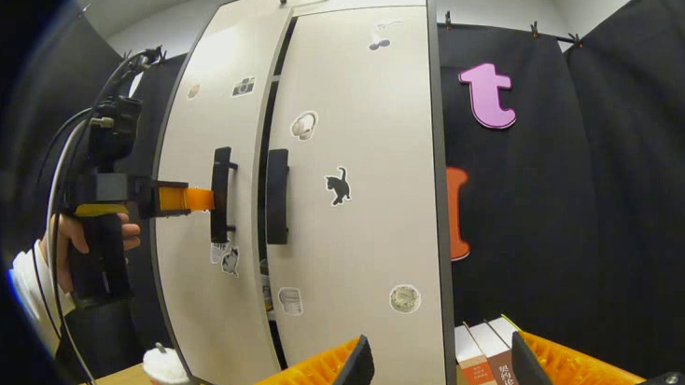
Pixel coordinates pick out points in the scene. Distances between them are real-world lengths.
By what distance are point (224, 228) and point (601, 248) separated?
38.59 inches

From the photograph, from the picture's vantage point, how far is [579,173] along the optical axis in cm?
70.5

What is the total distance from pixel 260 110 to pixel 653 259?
982mm

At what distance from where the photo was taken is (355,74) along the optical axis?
1.442 ft

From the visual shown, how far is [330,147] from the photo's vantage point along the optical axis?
42.5 centimetres

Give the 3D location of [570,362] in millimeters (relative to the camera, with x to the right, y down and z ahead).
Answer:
(89, 85, 78)

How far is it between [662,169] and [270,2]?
3.548 ft

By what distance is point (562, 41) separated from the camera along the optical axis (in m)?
0.829

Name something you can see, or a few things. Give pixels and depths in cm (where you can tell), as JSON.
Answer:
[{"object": "pale shoe cabinet", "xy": [359, 162], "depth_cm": 41.3}, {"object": "white cup", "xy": [165, 370]}]

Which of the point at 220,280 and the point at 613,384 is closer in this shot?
the point at 613,384

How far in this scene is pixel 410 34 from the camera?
0.436 meters

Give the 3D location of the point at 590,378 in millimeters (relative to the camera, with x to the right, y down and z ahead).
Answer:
(86, 85, 62)

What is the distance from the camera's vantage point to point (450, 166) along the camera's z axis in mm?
847

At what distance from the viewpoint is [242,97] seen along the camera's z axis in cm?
45.9

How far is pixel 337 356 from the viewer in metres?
0.129

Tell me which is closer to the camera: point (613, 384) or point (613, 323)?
point (613, 384)

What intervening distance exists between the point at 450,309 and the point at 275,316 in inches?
10.25

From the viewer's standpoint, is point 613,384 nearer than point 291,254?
Yes
